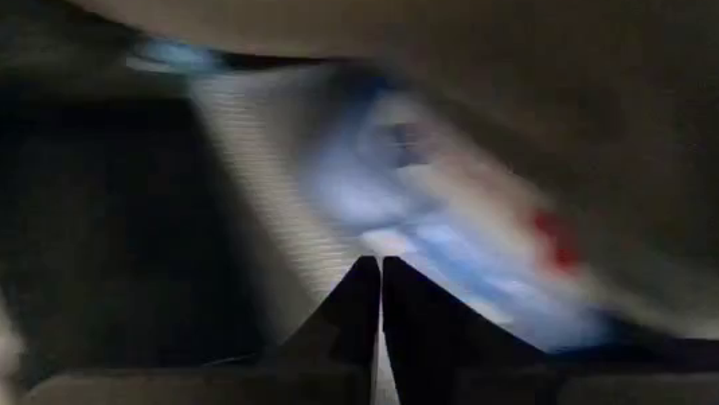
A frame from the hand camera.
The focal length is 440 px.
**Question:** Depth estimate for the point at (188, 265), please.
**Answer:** 20.7 cm

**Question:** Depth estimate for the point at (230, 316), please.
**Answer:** 20.9 cm

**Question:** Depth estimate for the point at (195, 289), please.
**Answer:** 20.5 cm

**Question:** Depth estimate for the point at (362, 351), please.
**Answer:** 6.1 cm

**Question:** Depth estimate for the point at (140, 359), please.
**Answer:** 18.0 cm

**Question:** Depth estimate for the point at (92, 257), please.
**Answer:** 18.7 cm

